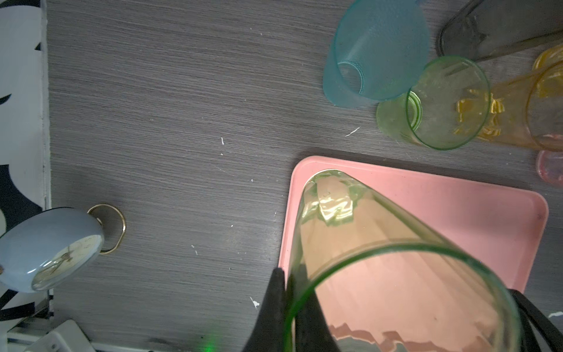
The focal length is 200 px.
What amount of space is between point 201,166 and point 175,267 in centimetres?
15.8

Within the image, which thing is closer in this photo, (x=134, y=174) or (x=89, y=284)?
(x=134, y=174)

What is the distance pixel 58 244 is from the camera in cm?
22.0

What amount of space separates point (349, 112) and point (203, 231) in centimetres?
27.2

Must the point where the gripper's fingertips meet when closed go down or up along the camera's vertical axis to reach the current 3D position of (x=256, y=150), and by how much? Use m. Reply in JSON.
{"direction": "up", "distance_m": 0.077}

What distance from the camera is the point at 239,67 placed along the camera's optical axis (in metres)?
0.269

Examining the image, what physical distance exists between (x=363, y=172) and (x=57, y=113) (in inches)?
17.28

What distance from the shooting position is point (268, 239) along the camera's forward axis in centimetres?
30.3

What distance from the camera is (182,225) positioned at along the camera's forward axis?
299mm

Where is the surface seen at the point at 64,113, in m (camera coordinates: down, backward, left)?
(-0.073, -0.274, 0.314)

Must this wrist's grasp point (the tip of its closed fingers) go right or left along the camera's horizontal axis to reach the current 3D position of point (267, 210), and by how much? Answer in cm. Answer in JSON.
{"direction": "left", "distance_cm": 3.0}

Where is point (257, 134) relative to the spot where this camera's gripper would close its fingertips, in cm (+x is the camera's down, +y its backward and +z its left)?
(-9.8, -18.7, 4.4)

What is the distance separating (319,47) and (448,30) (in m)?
0.162

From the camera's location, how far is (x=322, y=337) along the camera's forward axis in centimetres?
5.8

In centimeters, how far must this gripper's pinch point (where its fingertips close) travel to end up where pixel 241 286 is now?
26.3

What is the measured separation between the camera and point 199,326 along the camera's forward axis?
322mm

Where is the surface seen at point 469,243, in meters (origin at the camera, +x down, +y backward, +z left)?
(0.108, -0.305, -0.282)

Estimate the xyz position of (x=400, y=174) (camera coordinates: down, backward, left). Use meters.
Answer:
(0.008, -0.288, -0.164)

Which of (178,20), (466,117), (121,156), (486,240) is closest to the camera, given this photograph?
(466,117)

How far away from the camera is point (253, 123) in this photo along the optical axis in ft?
0.916

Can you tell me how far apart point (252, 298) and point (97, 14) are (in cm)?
43.5

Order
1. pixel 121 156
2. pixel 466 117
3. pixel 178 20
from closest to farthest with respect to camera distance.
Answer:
pixel 466 117 < pixel 178 20 < pixel 121 156

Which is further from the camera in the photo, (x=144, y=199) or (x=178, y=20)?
(x=144, y=199)

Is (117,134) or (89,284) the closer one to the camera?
(117,134)

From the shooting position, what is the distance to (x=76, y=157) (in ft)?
0.928

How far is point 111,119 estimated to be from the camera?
27.6 centimetres

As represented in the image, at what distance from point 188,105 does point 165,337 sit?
13.91 inches
